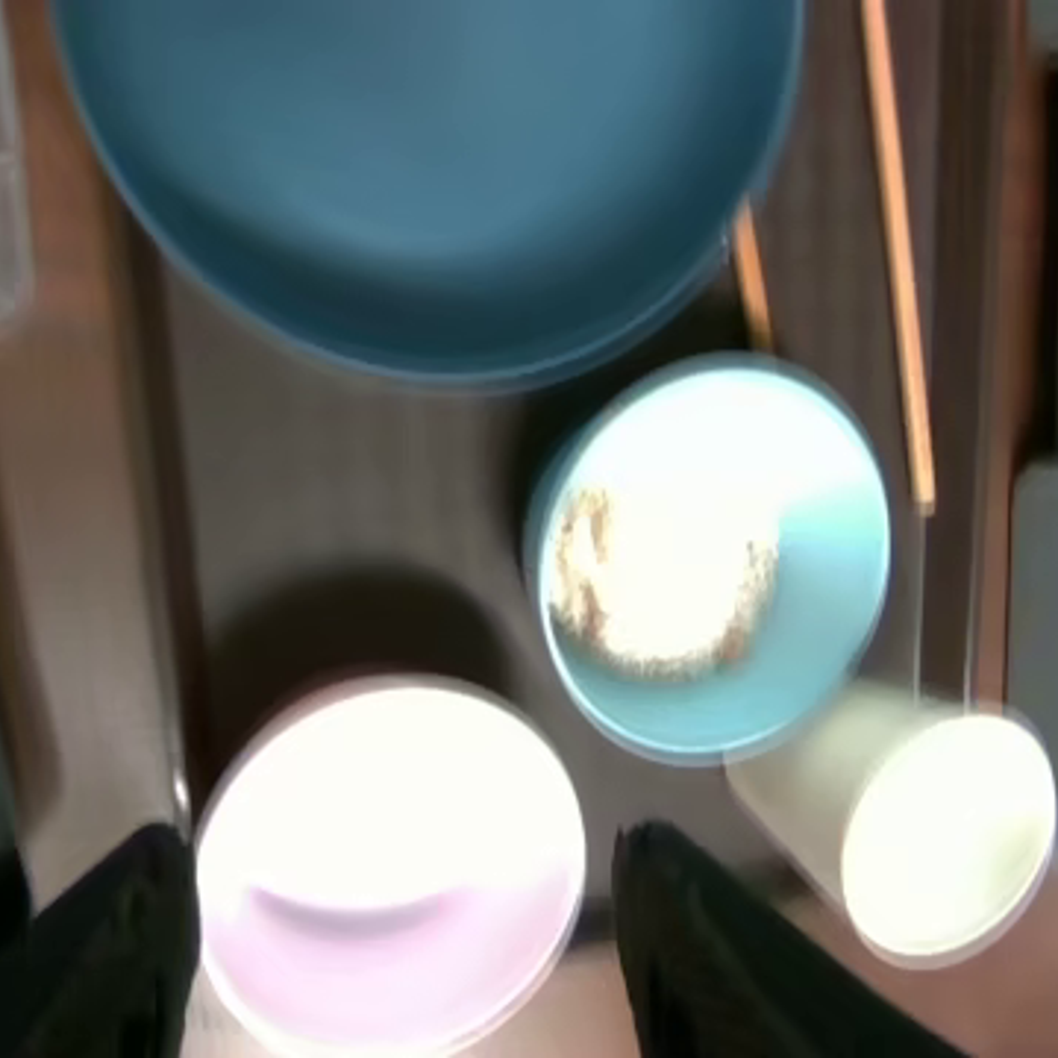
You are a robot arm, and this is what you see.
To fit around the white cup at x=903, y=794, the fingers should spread 7 cm.
